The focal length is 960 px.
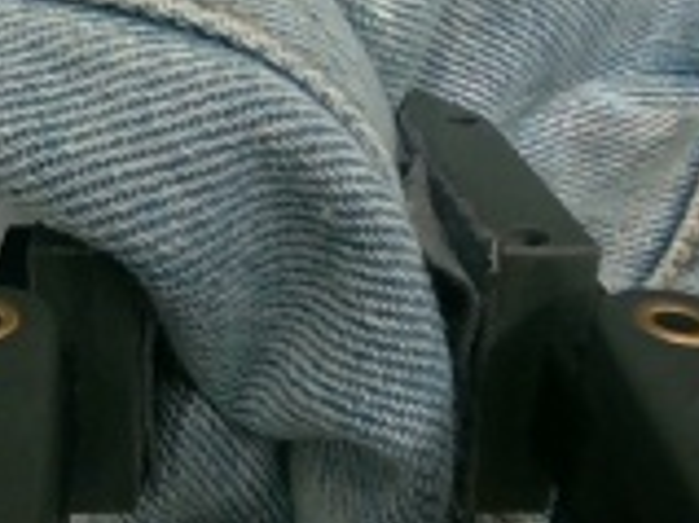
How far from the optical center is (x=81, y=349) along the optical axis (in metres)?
0.083

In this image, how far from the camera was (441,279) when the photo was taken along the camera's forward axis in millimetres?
93

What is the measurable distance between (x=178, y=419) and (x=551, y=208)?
0.134ft

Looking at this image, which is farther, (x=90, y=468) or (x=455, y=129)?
(x=455, y=129)

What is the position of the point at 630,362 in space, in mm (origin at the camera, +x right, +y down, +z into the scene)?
(21, 7, 76)

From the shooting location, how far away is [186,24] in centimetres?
7.9

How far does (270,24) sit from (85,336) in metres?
0.032

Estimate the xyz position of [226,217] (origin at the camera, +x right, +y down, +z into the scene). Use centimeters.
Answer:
(-1.1, -0.4, 8.3)

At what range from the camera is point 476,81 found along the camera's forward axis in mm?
128

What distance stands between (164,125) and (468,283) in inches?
1.21

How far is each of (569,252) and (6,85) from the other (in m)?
0.050

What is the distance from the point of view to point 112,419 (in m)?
0.084

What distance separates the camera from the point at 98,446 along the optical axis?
0.277 ft

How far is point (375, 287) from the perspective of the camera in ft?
0.283

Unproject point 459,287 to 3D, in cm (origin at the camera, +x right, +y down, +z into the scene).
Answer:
(1.0, 0.2, 9.0)

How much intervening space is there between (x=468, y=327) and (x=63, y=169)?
1.51 inches

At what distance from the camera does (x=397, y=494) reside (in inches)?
3.51

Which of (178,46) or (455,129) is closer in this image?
(178,46)

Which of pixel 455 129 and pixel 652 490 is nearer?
pixel 652 490

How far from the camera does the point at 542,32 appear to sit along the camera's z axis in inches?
5.09

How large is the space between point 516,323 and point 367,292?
0.043ft
